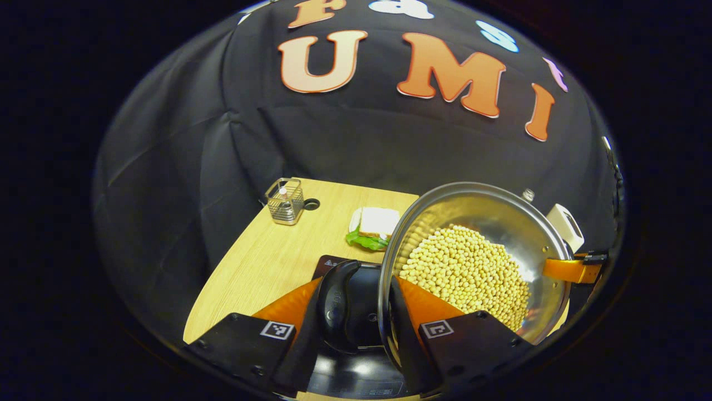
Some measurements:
camera-to-point at (486, 238) distance - 20.5 cm
the plate @ (355, 220) z distance from camera - 43.0 cm
sensor-to-steel pot @ (500, 218) distance - 19.3 cm
real distance the point at (472, 97) to the point at (214, 205) - 99.7 cm
closer: the wooden table @ (261, 262) or the point at (436, 240) - the point at (436, 240)
the point at (355, 140) or the point at (265, 280) nearer camera - the point at (265, 280)
z offset the point at (375, 180) from the point at (472, 97) - 32.0 cm
lens-to-point at (214, 205) distance - 56.2 cm
